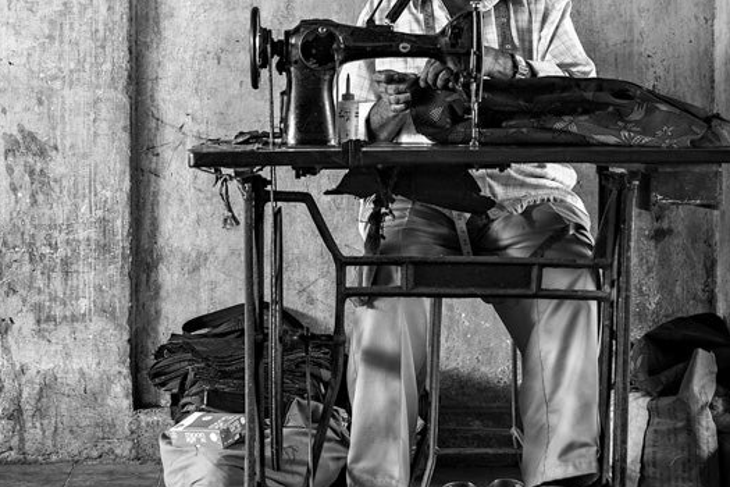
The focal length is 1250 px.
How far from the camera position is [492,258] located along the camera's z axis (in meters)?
2.88

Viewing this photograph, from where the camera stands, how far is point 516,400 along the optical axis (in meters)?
3.73

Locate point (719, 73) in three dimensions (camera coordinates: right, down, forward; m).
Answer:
(1.13, -0.55, 4.11)

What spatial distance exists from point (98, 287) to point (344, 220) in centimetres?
84

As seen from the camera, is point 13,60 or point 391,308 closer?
point 391,308

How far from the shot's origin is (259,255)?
3.07 m

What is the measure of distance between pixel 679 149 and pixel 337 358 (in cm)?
96

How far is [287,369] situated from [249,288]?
1068 millimetres

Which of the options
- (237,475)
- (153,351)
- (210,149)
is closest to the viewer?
(210,149)

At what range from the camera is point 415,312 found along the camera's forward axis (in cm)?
324

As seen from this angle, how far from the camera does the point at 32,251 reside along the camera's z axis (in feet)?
13.1

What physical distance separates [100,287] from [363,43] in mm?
1492

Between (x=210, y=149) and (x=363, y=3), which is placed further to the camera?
(x=363, y=3)

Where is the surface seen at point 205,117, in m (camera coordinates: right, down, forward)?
(-0.53, -0.42, 4.09)

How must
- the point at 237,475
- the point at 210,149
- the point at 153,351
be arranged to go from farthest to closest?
1. the point at 153,351
2. the point at 237,475
3. the point at 210,149

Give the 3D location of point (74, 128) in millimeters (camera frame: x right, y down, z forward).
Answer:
(-940, -371, 3963)

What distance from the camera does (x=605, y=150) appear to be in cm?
263

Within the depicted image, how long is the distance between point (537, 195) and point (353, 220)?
0.97m

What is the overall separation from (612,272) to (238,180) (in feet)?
3.08

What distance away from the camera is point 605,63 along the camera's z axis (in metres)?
4.13

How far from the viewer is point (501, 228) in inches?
130

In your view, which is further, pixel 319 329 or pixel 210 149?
pixel 319 329

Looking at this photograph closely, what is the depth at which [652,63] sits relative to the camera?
4138 millimetres
